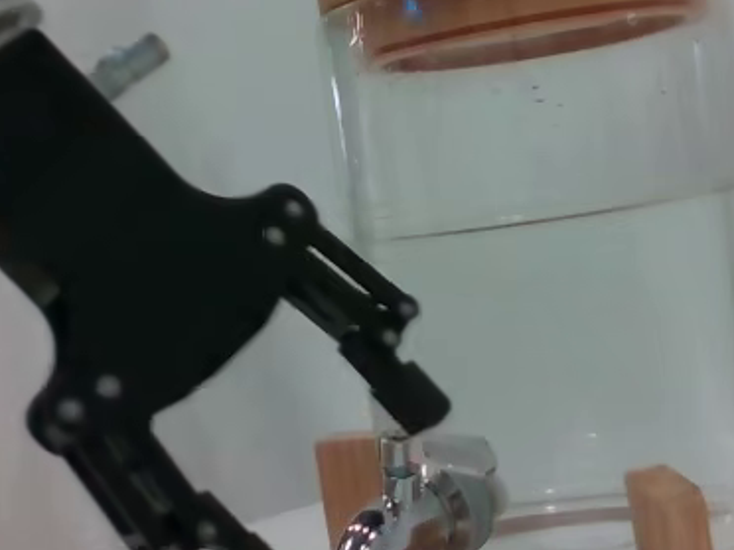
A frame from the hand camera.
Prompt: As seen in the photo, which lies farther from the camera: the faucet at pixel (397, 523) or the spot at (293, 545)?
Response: Looks like the spot at (293, 545).

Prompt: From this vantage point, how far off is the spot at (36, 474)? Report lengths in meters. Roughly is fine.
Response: That's 1.61 m.

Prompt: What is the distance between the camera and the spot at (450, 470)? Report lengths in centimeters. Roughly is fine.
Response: Around 41 cm.

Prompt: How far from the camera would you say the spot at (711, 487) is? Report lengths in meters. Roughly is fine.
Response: Roughly 0.40 m.

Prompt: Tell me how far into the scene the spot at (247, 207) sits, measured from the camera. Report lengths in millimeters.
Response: About 315 mm from the camera.

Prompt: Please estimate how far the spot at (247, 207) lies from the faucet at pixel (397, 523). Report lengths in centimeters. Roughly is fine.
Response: About 14 cm.

